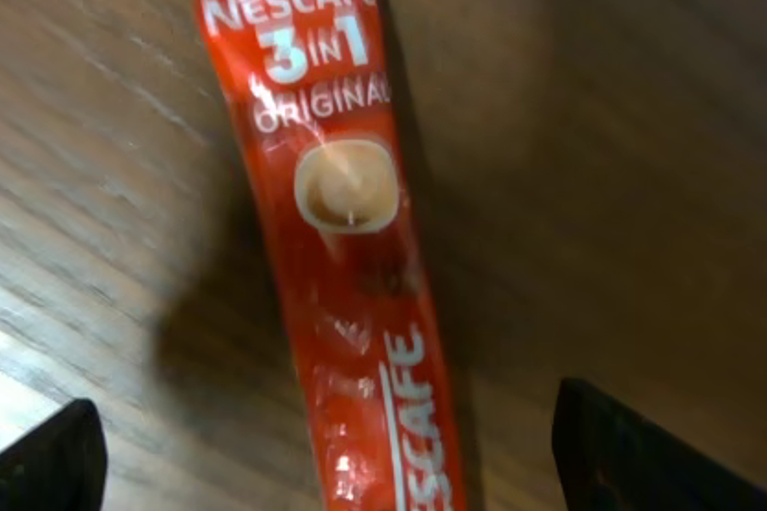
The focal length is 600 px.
- forward reach from the jaw tips to the packet: 2.9cm
- Up/down (gripper camera) from the tool axis to the packet: Up
- the packet L-R distance from jaws: Left 0.4cm
